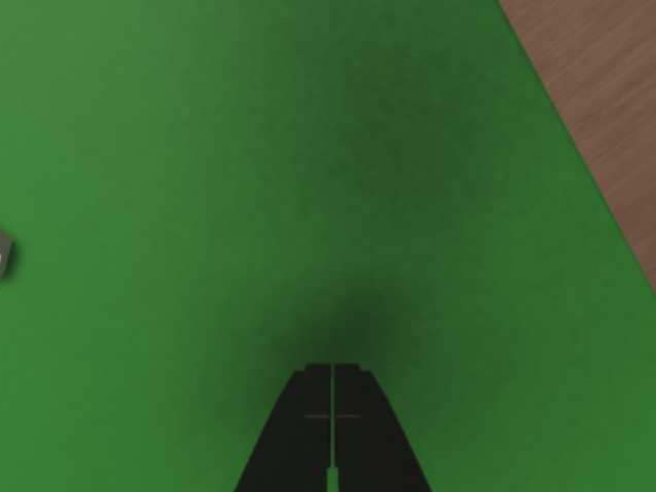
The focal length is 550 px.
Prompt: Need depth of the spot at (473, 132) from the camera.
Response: 6.5 inches.

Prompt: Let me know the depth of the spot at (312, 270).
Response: The camera is 7.0 inches from the spot at (312, 270).

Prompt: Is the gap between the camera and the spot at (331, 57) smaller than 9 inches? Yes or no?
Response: Yes

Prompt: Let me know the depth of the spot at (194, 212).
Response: That's 6.3 inches.

